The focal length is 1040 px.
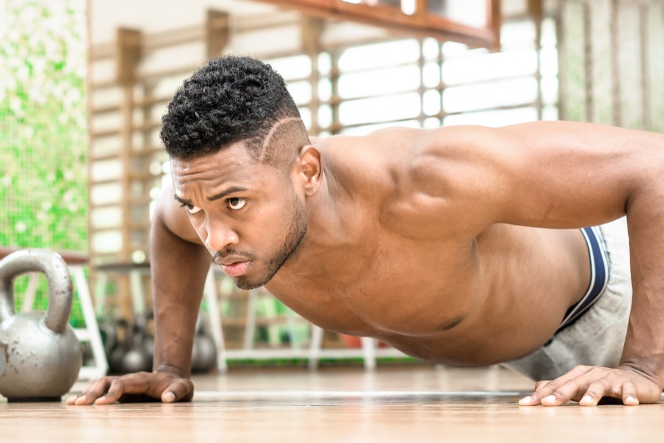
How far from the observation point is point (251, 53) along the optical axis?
24.5 ft

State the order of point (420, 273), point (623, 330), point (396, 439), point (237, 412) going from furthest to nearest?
point (623, 330), point (420, 273), point (237, 412), point (396, 439)

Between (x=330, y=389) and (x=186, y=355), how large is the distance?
0.69 m

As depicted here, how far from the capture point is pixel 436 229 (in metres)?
1.44

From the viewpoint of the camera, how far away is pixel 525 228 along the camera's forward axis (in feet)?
5.56

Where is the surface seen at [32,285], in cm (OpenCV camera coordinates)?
(-129, 28, 444)

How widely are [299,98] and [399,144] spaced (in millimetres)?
5987

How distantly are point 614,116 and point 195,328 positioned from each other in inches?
221

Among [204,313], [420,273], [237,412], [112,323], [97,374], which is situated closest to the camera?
[237,412]

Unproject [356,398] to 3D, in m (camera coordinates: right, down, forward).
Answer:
(0.04, 0.29, 1.71)

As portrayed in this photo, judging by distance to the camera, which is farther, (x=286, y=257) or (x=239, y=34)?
(x=239, y=34)

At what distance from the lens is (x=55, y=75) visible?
4897 millimetres

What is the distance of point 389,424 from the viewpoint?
1.01 metres

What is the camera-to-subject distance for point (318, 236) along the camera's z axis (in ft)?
4.78

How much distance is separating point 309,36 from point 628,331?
20.2 feet

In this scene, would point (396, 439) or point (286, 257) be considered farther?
point (286, 257)

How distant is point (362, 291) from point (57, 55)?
3735 mm

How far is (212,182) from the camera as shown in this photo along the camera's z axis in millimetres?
1256

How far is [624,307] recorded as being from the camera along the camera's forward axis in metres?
1.87

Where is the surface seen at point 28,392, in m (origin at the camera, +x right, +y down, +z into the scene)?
(-0.50, 0.28, 1.69)

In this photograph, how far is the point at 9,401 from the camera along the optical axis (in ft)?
5.73

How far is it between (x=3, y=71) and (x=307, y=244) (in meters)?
3.65

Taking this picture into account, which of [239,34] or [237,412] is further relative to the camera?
[239,34]
